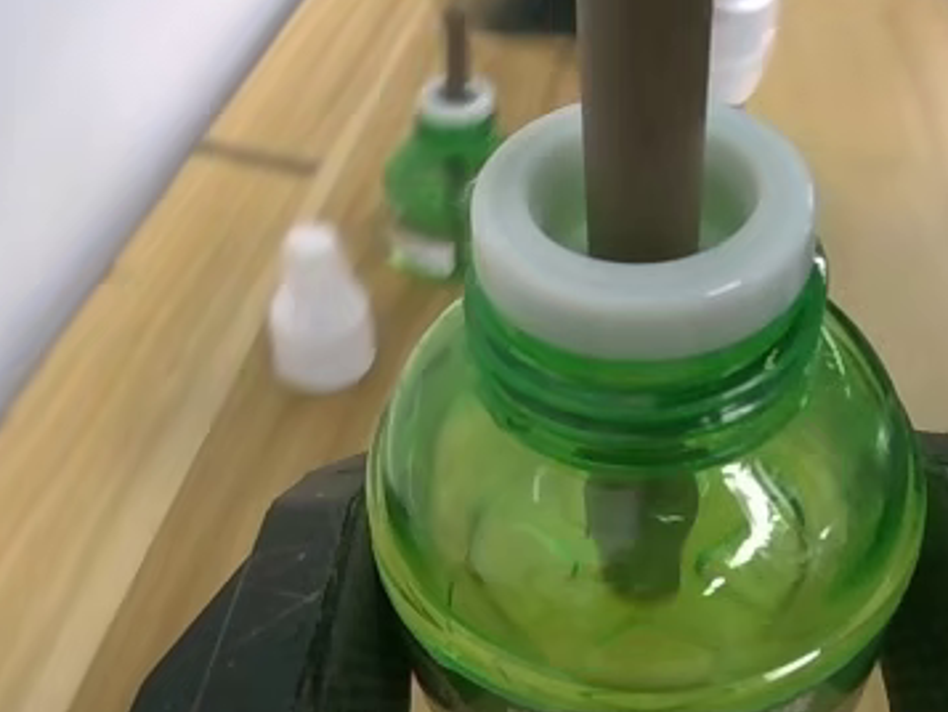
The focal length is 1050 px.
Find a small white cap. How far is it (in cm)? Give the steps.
Pixel: (317, 306)
Opposite edges: (322, 221), (322, 394)
Span in pixels = 394 - 221 = 173 px
Actual span ≈ 4.4 cm
Distance from the camera = focal length · actual span / span in pixels = 1050 · 4.4 / 173 = 26.7 cm
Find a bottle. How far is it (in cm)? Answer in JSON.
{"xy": [643, 532], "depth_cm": 7.0}
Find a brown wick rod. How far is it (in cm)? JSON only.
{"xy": [643, 14], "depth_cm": 5.9}
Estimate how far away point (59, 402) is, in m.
0.268
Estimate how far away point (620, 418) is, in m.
0.067
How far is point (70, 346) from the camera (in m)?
0.285
